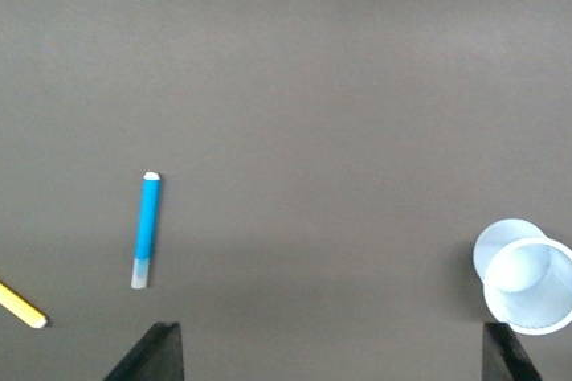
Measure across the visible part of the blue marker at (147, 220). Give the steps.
True span ~ 13.6 cm
Opposite edges: (140, 289), (153, 172)
Span in the image = sqrt((153 - 140)**2 + (289 - 172)**2) = 118 px
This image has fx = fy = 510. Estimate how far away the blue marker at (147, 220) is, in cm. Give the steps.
Distance = focal length * true span / span in the image = 510 * 13.6 / 118 = 58.8 cm
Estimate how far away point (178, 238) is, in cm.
57.4
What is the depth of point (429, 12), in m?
0.527
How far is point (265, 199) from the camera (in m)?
0.562
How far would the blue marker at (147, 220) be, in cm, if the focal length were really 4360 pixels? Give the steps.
Distance = focal length * true span / span in the image = 4360 * 13.6 / 118 = 502.5 cm
